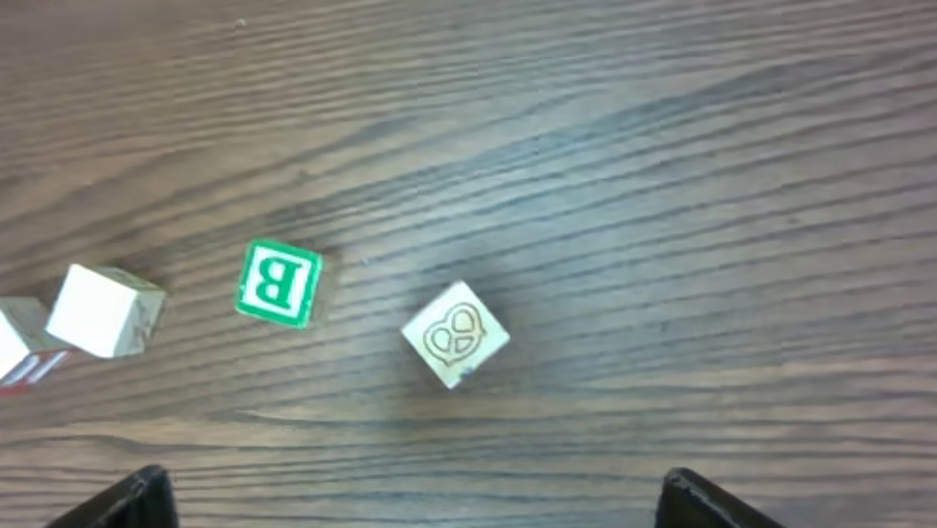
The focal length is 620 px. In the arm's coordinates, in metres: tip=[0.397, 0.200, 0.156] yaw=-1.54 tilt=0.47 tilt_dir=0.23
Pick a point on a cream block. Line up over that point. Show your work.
Cream block: at (456, 333)
Going straight down, the gripper lands at: (450, 382)
Error right in the picture: about 0.002 m
Error up in the picture: about 0.018 m
Picture right, in the arm's axes = (cos(yaw), sin(yaw)) = (cos(-1.54), sin(-1.54)) = (0.031, -1.000)
Picture up, in the arm's axes = (-sin(yaw), cos(yaw)) = (1.000, 0.031)
Move = error right * picture right + error up * picture up = 0.002 * (0.031, -1.000) + 0.018 * (1.000, 0.031) = (0.018, -0.001) m
New position = tip + move = (0.397, 0.200) + (0.018, -0.001) = (0.415, 0.199) m
Length of the move = sqrt(0.018^2 + (-0.001)^2) = 0.018 m
Lined up already (within 0.02 m)? 0.018 < 0.02, so yes
